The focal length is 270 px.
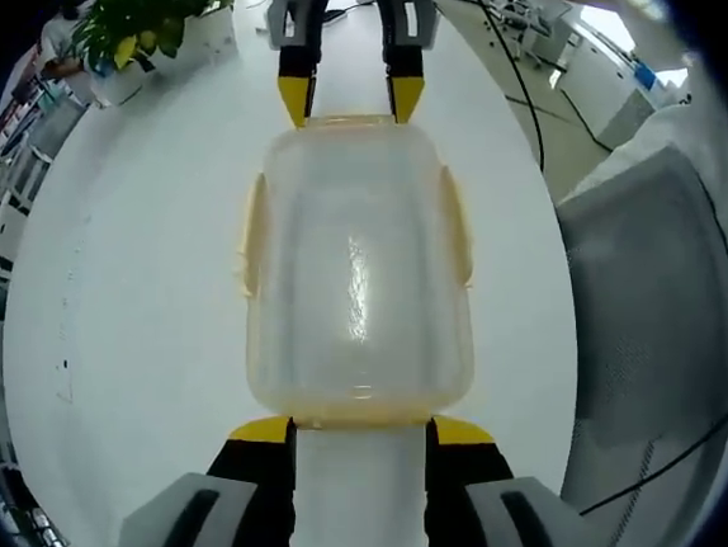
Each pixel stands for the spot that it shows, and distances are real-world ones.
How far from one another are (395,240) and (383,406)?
0.409 ft

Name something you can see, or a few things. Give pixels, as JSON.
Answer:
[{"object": "clear plastic food container", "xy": [358, 272]}, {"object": "white table", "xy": [126, 310]}, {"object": "potted plant", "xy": [141, 24]}, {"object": "grey padded cover", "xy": [653, 310]}]

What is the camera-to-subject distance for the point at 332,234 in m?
0.210

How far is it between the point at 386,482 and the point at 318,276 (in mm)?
164

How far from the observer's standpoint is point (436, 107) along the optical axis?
0.264m

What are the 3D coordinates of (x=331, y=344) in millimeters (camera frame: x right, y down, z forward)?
(-23, 50, 184)

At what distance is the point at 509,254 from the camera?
20.5 cm

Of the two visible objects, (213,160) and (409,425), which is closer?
(409,425)

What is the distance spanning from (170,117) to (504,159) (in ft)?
1.565

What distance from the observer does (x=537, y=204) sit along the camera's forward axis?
221 mm

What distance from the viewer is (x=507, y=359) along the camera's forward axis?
0.178 metres

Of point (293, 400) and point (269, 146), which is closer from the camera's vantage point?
point (293, 400)

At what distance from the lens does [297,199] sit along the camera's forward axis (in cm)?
22.1

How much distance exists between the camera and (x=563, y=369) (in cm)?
17.2

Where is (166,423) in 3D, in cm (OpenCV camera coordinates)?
(-17.7, 12.8, 16.2)

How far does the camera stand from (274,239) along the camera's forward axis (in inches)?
8.24

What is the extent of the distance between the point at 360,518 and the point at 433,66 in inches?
20.76

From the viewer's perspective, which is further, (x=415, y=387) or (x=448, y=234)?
(x=448, y=234)
